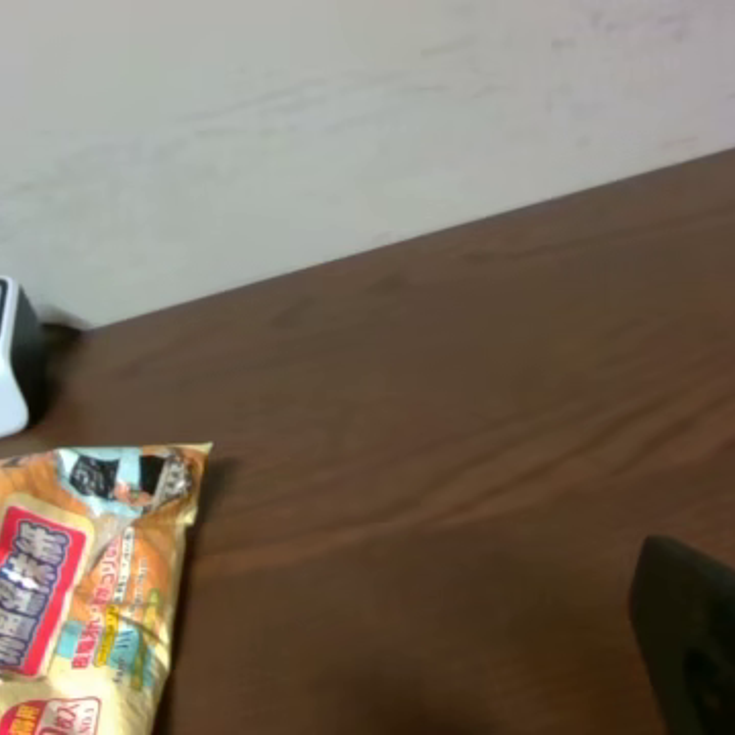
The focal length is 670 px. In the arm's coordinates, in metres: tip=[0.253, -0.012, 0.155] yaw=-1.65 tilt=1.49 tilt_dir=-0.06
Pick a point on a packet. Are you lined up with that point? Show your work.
Packet: at (74, 558)
Spot straight below the gripper: below the image
Offset right in the image ~ -0.138 m
Offset up in the image ~ 0.159 m
Image right, in the arm's axes = (cos(yaw), sin(yaw)) = (cos(-1.65), sin(-1.65)) = (-0.079, -0.997)
Image up, in the arm's axes = (-sin(yaw), cos(yaw)) = (0.997, -0.079)
Move = offset right * image right + offset up * image up = -0.138 * (-0.079, -0.997) + 0.159 * (0.997, -0.079) = (0.169, 0.125) m
New position = tip + move = (0.253, -0.012) + (0.169, 0.125) = (0.422, 0.113) m
Distance to move = sqrt(0.169**2 + 0.125**2) = 0.210 m
Lined up (within 0.02 m)? 0.210 >= 0.02, so no
